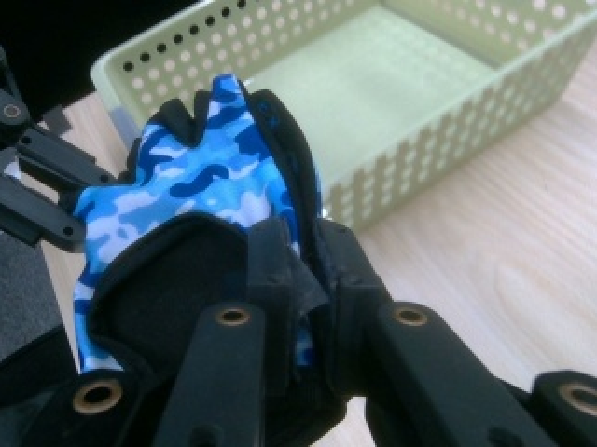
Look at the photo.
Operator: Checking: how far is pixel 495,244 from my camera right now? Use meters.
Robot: The depth is 0.26 meters.
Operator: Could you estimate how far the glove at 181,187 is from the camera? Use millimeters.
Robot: Roughly 98 millimeters.
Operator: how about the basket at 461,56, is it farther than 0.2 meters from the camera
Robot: yes
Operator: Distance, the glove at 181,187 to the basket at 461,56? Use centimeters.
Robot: 32 centimeters or so.
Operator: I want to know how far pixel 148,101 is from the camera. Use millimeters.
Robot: About 334 millimeters from the camera.
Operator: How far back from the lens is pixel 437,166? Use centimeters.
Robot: I'd say 27 centimeters.
